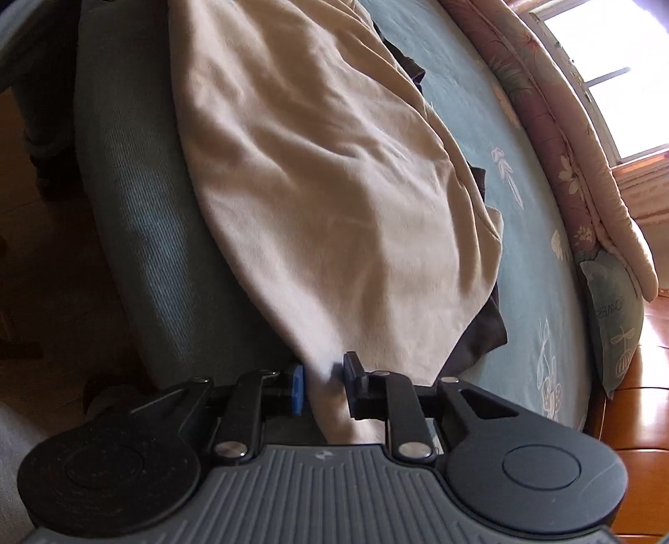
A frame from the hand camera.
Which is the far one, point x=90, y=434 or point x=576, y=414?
point x=576, y=414
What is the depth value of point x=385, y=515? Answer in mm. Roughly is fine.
39 mm
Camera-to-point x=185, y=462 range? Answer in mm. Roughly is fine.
48 mm
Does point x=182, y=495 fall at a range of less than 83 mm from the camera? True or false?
true
